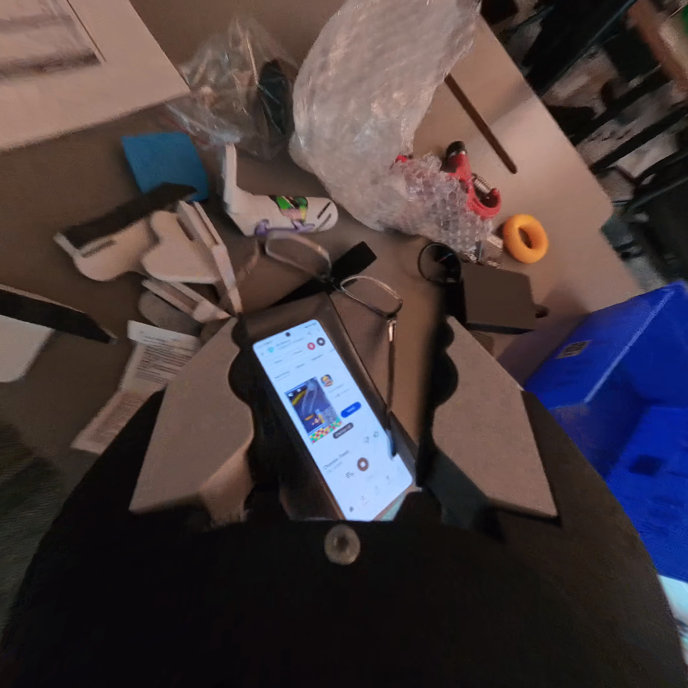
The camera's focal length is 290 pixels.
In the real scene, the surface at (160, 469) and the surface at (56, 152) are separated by 29.4 centimeters, point to point.
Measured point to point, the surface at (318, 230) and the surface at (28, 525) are 68.2 centimeters apart.
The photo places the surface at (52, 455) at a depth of 18.8 centimeters.
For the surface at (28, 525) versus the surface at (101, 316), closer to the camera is the surface at (101, 316).
